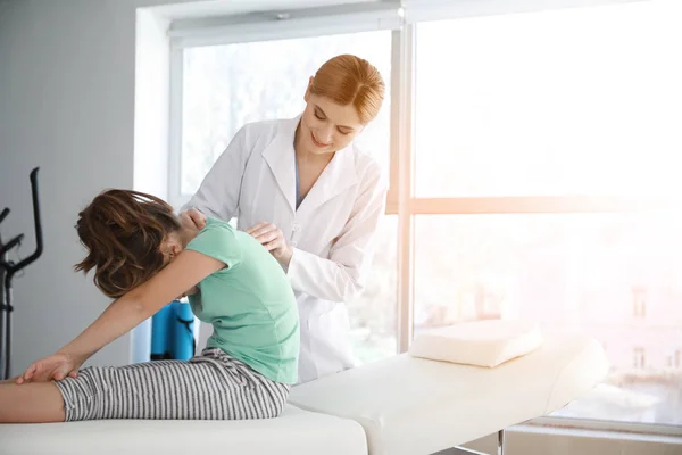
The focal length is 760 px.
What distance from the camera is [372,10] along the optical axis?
3.24 meters

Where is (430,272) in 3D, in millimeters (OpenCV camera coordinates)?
(382, 192, 3246)

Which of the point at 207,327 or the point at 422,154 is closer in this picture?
the point at 207,327

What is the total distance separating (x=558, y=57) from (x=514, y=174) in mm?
503

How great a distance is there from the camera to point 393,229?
3301 millimetres

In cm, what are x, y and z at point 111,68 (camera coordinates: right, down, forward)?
(-102, -71, 338)

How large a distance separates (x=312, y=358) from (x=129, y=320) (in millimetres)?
677

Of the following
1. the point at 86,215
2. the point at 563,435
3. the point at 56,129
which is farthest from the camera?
the point at 56,129

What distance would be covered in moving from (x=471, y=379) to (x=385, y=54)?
75.0 inches

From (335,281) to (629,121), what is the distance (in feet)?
5.26

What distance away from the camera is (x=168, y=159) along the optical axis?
362 cm

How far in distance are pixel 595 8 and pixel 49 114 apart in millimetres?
2430

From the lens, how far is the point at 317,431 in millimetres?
1460

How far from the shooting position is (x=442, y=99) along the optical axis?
3.24m

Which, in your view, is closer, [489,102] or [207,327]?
[207,327]

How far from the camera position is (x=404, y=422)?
1563 millimetres

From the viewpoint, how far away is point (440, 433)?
160 cm

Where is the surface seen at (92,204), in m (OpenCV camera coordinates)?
(-0.50, -0.05, 1.52)

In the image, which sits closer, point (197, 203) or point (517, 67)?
point (197, 203)

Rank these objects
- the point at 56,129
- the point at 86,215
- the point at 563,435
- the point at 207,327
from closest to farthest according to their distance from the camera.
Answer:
the point at 86,215 < the point at 207,327 < the point at 563,435 < the point at 56,129

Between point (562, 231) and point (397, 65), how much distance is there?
0.98m

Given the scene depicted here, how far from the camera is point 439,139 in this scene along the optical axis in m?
3.24

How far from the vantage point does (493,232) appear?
313 cm
